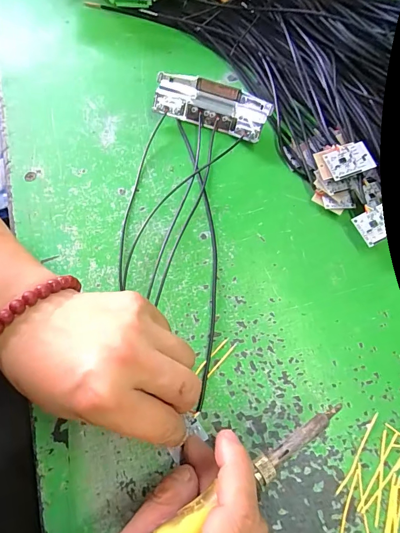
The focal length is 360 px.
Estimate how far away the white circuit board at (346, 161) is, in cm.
27.9
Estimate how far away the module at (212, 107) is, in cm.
31.1
